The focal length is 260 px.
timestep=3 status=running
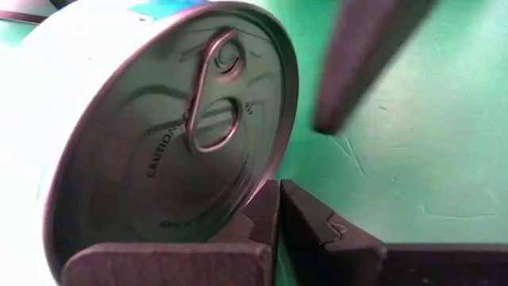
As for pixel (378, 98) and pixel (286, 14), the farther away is pixel (286, 14).
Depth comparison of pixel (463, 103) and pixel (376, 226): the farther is pixel (463, 103).
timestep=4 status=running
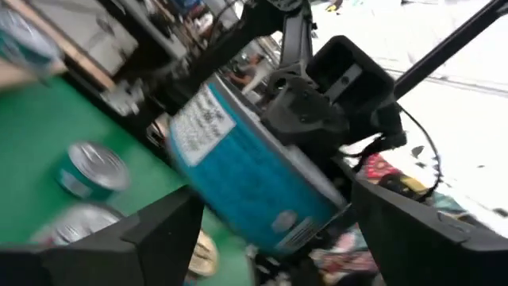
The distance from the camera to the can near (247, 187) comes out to 87 millimeters.
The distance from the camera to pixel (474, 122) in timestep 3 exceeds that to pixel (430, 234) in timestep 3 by 20 millimeters.
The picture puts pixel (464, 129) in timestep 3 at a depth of 112 millimeters.
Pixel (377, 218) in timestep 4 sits 85 millimeters from the camera.
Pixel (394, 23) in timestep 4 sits 3217 millimeters from the camera.
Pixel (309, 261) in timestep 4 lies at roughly 774 millimeters from the camera.
